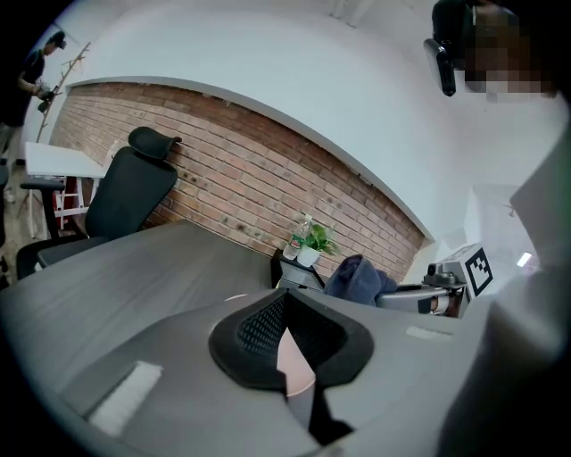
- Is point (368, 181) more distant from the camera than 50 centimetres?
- Yes.
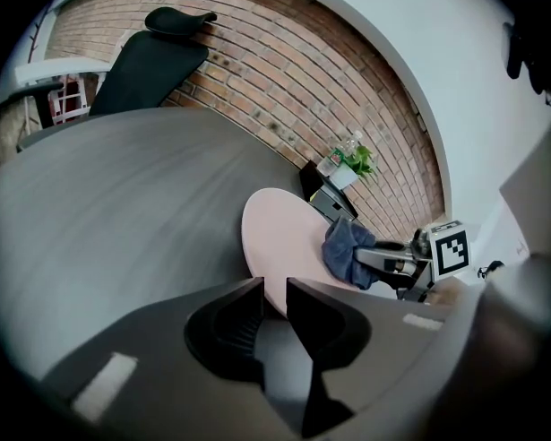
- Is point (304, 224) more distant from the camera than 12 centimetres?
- Yes.
